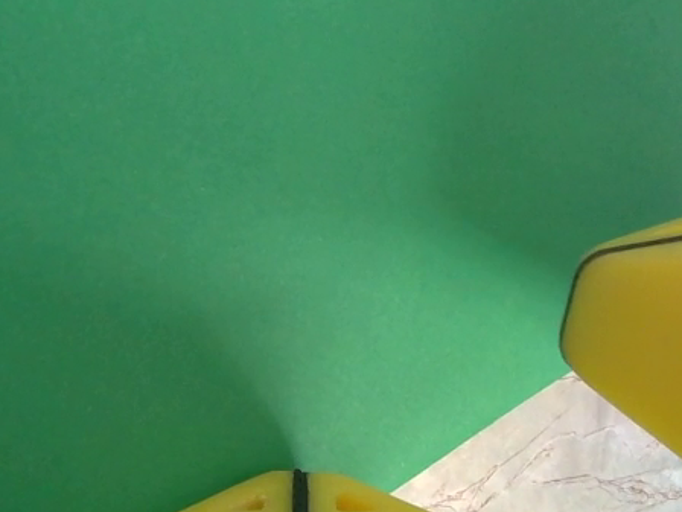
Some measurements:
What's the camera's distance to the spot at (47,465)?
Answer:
68mm
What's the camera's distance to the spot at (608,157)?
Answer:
127mm
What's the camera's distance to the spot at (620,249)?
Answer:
79mm
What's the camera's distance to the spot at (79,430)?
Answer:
69mm
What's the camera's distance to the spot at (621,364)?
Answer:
73mm
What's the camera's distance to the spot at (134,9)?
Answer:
69mm
